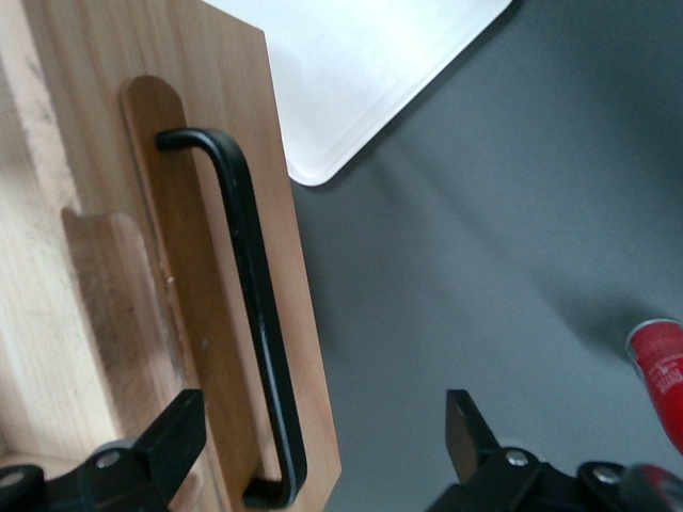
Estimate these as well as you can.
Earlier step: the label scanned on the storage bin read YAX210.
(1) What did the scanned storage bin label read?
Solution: The storage bin label read YAX210.
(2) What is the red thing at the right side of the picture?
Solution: It is a red cylindrical object, possibly a can, with a silvery rim and pale lettering.
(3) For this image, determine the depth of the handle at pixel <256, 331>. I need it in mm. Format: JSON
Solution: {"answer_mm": 157}
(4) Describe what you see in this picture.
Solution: A wooden piece with a black handle stands on a grey surface near a white flat object and a red cylindrical item, with black gripper fingers at the bottom edge.
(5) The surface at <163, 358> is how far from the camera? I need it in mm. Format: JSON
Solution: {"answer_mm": 154}
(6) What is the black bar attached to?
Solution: A light wooden panel
